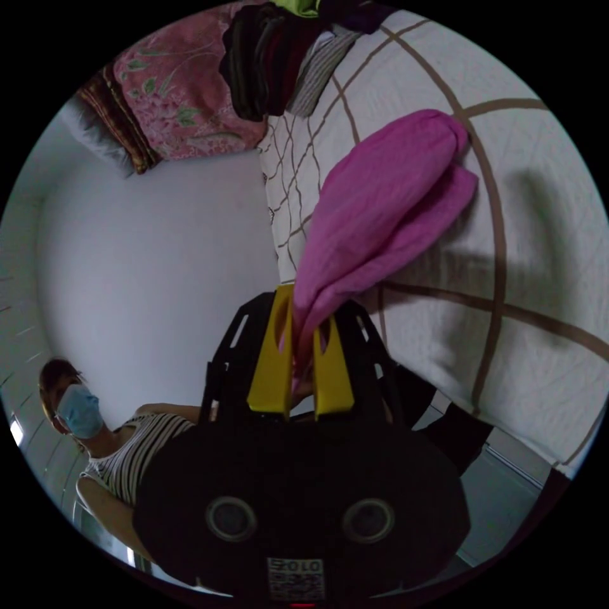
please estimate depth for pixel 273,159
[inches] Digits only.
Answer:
33.2
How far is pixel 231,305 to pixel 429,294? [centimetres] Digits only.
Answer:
113.4
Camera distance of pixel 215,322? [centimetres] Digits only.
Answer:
111.4
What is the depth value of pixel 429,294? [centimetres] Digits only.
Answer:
23.7
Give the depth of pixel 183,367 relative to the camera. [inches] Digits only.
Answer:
42.4
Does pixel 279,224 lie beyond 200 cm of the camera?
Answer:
Nope.
